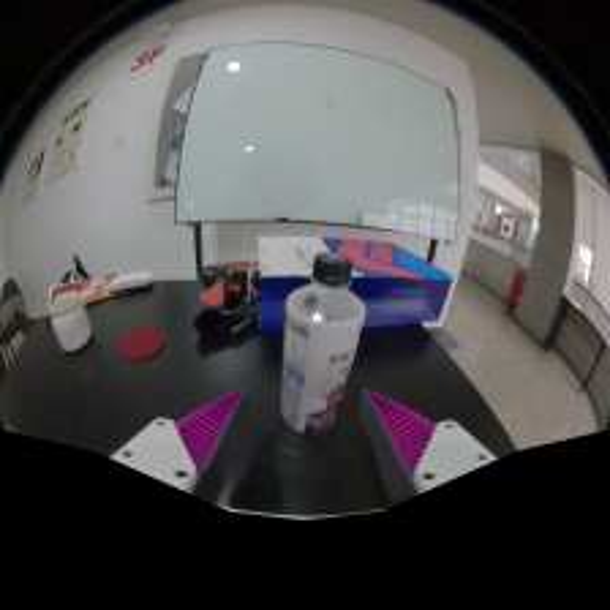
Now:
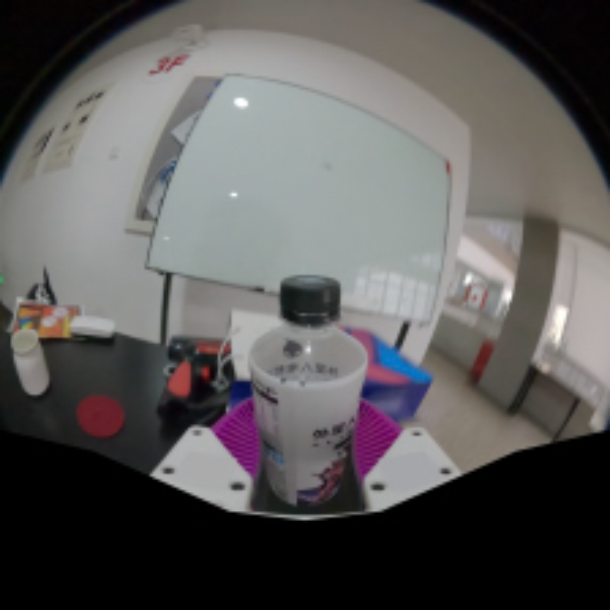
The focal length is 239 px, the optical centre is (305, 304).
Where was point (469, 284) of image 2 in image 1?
[500, 214]
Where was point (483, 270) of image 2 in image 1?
[510, 201]
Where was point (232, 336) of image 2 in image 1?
[260, 255]
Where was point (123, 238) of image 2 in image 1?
[148, 207]
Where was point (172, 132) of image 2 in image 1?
[173, 106]
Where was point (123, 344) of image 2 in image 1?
[161, 287]
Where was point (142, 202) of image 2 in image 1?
[159, 173]
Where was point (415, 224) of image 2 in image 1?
[425, 147]
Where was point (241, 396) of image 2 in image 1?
[268, 296]
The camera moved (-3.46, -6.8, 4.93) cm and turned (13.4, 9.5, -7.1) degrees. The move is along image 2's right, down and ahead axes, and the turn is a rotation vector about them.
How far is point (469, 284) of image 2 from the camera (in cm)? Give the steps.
Match in image 1: (500, 214)
Lens distortion: too large to triangulate
Estimated depth ≈ 337.5 cm
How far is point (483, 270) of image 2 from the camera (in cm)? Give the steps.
Match in image 1: (510, 201)
Lens distortion: too large to triangulate
Estimated depth ≈ 321.0 cm
